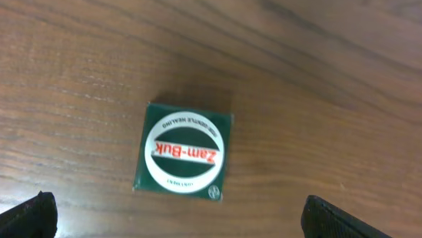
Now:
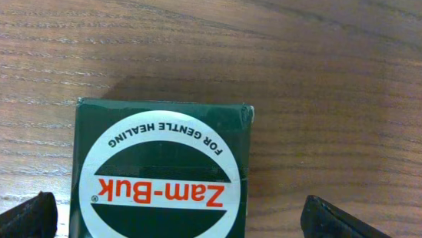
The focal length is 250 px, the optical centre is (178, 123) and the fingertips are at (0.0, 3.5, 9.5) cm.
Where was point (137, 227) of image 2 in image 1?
[172, 169]
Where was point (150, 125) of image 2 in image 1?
[183, 118]
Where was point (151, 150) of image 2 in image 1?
[183, 131]
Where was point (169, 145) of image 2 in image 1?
[191, 129]
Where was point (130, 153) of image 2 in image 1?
[172, 131]
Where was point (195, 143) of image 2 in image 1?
[204, 130]
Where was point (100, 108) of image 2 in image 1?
[159, 108]
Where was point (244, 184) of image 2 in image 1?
[225, 153]
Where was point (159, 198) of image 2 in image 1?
[184, 155]
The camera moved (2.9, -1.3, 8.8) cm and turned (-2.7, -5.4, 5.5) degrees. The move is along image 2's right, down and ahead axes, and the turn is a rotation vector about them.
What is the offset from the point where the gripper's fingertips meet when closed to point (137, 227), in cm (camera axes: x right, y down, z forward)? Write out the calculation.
Match in image 1: (172, 169)
Lens distortion: small
With the camera's turn undone = (172, 169) rotated by (2.7, 5.4, -5.5) degrees = (199, 156)
Parallax in y = 156 − 227 = -71 px
Pixels from centre = 156 − 123 = 33 px
Depth = (focal length × move down − pixels from centre × move ahead) / parallax = (250 × (-1.3) − 33 × 8.8) / (-71) = (-325 − 290.4) / (-71) = -615.4 / (-71) = 8.7 cm
Right of the camera = (x − centre x) × depth / focal length = (137 − 178) × 8.7 / 250 = -1.4 cm
Down from the camera = (y − centre y) × depth / focal length = (227 − 123) × 8.7 / 250 = 3.6 cm
From the fingertips = (right, down, depth) − fingertips = (-1.4, 3.6, 8.7) − (0.0, 3.5, 9.5) = (-1.4, 0.1, -0.8) cm
Between the fingers? yes
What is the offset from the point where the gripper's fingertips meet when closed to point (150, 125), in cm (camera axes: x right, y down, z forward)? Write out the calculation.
Match in image 1: (183, 118)
Lens distortion: small
With the camera's turn undone = (183, 118) rotated by (2.7, 5.4, -5.5) degrees = (206, 105)
Parallax in x = 206 − 150 = 56 px
Pixels from centre = 206 − 178 = 28 px
Depth = (focal length × move right − pixels from centre × move ahead) / parallax = (250 × 2.9 − 28 × 8.8) / 56 = (725 − 246.4) / 56 = 478.6 / 56 = 8.5 cm
Right of the camera = (x − centre x) × depth / focal length = (150 − 178) × 8.5 / 250 = -1.0 cm
Down from the camera = (y − centre y) × depth / focal length = (125 − 123) × 8.5 / 250 = 0.1 cm
From the fingertips = (right, down, depth) − fingertips = (-1.0, 0.1, 8.5) − (0.0, 3.5, 9.5) = (-1.0, -3.4, -1.0) cm
Between the fingers? no
